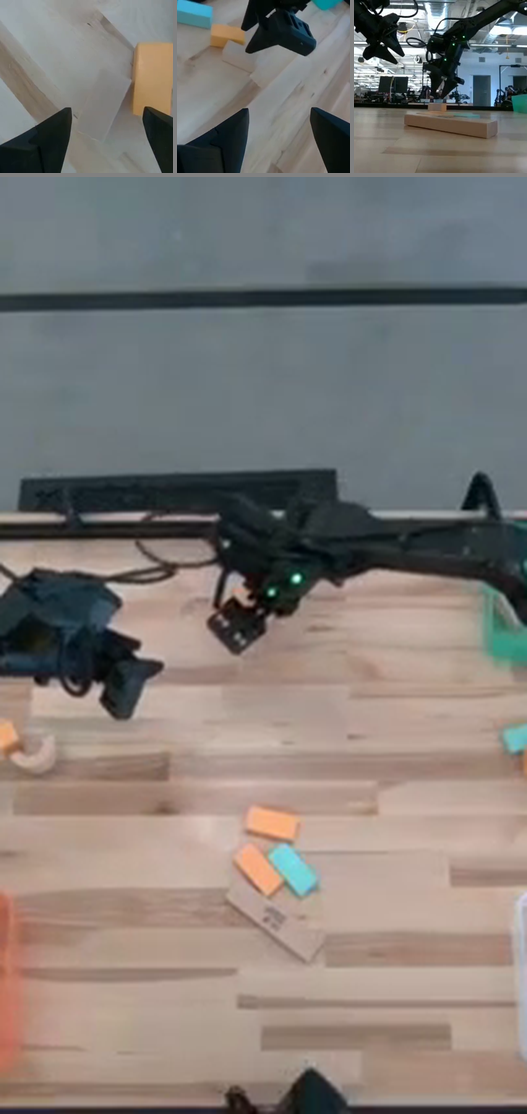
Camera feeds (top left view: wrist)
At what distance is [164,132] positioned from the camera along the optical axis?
0.08 m

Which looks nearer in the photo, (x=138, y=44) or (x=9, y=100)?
(x=138, y=44)

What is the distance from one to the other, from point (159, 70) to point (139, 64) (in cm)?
1.6

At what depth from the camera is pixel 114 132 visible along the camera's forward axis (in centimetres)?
15.7

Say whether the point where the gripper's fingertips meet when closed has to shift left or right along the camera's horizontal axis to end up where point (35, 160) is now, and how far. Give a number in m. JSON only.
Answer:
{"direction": "left", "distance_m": 0.034}

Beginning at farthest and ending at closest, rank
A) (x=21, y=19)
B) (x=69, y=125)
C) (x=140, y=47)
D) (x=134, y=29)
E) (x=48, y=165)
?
(x=21, y=19) → (x=134, y=29) → (x=140, y=47) → (x=69, y=125) → (x=48, y=165)

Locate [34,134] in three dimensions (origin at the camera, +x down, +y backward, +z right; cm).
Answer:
(2.1, -6.7, -2.2)

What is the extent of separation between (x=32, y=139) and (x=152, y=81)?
99 millimetres

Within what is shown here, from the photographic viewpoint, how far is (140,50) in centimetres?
12.5

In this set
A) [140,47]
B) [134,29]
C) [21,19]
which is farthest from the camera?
[21,19]

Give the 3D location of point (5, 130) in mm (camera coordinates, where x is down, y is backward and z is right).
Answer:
(51, -181, -92)

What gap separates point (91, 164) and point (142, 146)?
5.5 cm

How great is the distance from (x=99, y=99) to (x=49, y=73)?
0.219ft

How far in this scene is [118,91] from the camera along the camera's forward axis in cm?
13.3

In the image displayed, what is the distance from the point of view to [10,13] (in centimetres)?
18.0

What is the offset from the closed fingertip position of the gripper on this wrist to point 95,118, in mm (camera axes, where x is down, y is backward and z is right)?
(9, -29, -7)

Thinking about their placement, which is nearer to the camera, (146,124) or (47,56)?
(146,124)

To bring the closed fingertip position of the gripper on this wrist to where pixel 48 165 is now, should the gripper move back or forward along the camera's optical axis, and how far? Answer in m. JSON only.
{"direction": "back", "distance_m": 0.041}

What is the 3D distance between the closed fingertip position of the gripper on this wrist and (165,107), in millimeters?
49

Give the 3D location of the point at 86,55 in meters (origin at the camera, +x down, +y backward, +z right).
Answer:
(-0.032, -0.163, 0.001)

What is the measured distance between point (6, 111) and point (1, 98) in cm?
1.6

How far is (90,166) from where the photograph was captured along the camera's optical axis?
162 millimetres

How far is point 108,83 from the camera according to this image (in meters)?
0.14

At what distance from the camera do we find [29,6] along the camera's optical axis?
6.90 inches

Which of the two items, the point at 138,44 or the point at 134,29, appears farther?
the point at 134,29

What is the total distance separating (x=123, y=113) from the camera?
0.510ft

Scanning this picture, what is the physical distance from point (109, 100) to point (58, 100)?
60 mm
